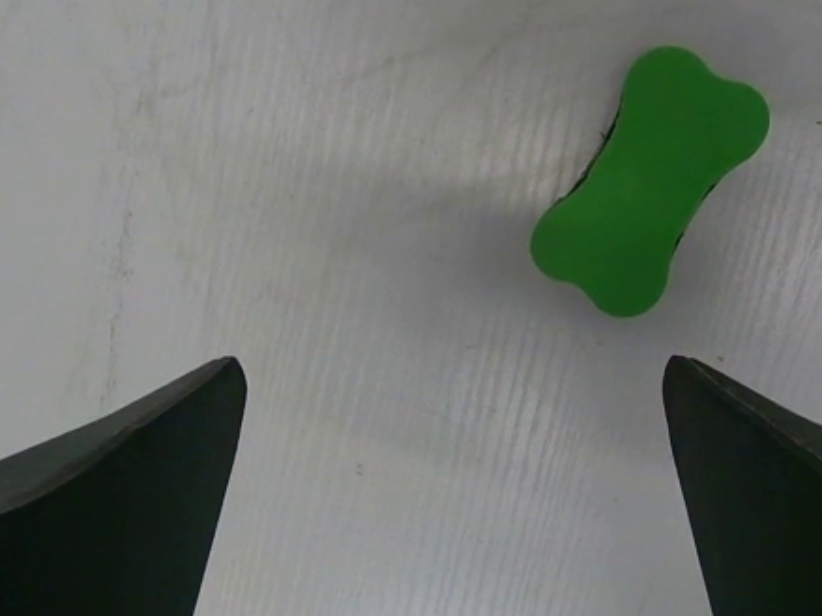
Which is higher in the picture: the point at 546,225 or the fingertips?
the point at 546,225
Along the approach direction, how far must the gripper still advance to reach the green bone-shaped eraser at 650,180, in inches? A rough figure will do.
3 inches
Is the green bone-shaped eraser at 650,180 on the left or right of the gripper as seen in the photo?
right
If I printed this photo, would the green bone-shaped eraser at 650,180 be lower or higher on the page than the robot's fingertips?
higher
